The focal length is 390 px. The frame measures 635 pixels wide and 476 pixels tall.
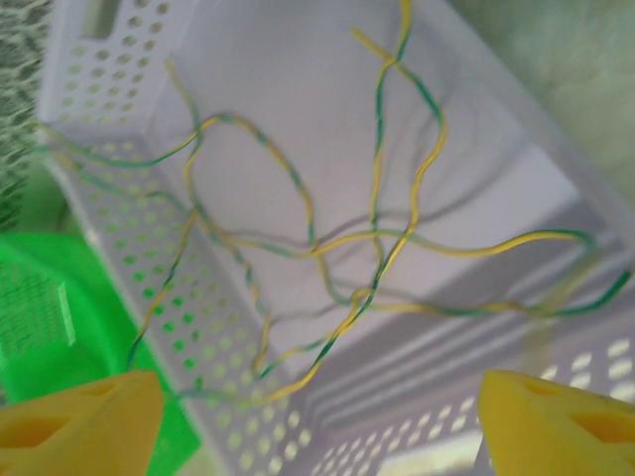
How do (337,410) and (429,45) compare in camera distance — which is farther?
(337,410)

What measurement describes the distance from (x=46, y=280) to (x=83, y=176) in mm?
338

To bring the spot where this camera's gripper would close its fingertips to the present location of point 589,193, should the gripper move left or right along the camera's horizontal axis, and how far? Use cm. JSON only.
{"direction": "right", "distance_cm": 6.8}

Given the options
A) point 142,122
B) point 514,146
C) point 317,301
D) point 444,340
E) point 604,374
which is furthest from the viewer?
point 142,122

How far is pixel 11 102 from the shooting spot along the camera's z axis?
0.374 meters

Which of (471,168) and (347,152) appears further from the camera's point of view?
(347,152)

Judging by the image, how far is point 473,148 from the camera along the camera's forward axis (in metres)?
0.186

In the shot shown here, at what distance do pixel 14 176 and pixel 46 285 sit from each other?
169mm

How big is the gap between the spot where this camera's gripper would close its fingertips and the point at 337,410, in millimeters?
209

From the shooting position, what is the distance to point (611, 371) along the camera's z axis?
0.465 ft

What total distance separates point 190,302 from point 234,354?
50mm

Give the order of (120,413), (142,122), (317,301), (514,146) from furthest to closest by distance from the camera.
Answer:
(142,122) > (317,301) > (514,146) > (120,413)

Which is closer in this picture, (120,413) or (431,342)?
(120,413)

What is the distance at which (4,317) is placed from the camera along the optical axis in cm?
51.9

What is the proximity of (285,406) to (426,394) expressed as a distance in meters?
0.107

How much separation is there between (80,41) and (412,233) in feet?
0.816

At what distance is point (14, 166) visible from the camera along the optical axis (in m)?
0.440

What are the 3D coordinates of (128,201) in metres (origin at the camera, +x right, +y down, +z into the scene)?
(-0.149, -0.032, 0.306)

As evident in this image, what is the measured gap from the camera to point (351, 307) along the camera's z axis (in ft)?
0.830

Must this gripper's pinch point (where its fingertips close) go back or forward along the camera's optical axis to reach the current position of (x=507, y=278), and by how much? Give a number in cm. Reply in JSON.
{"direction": "forward", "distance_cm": 9.7}

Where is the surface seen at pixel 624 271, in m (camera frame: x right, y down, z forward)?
(0.128, 0.012, 0.161)

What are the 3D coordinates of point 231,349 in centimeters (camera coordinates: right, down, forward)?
(-6.3, 7.9, 28.7)

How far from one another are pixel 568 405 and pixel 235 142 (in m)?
0.257

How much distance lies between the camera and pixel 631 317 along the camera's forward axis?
16.3cm

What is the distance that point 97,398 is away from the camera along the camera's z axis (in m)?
0.076

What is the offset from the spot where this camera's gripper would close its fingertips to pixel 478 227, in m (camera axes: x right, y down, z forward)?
(0.079, -0.043, 0.100)

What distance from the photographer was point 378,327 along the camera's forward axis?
0.244 metres
